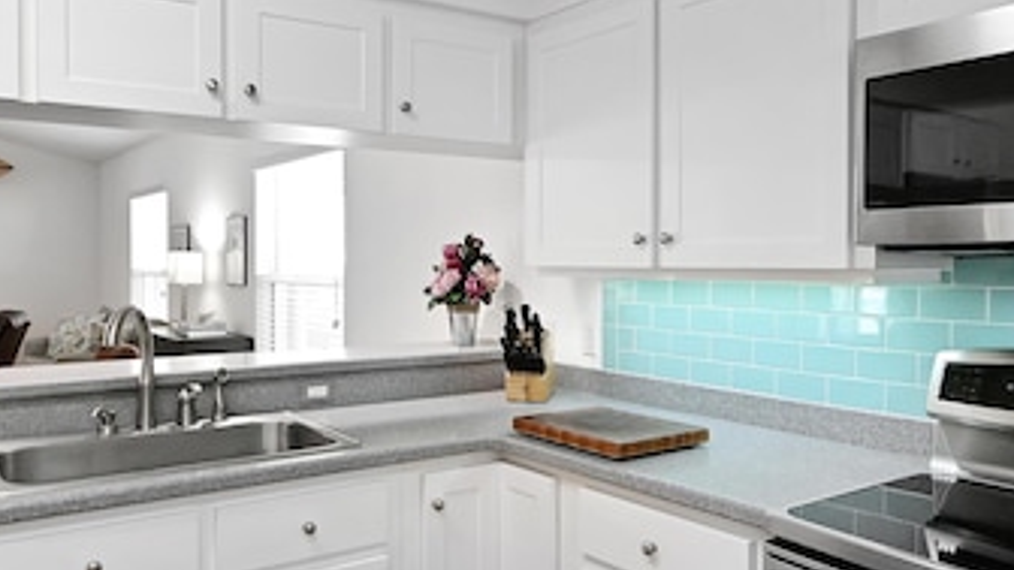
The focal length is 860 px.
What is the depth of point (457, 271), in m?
2.910
